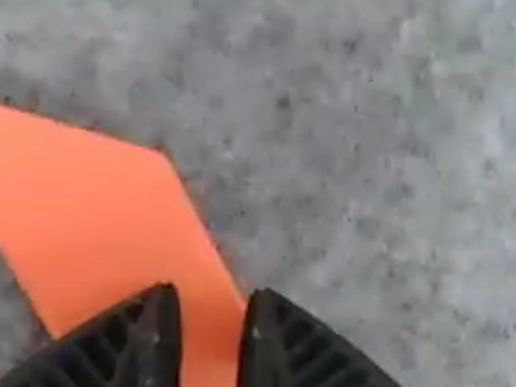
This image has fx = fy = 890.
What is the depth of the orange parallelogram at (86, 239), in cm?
13.2
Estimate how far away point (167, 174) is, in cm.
13.6
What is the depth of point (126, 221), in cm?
13.3
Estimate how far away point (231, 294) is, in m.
0.14
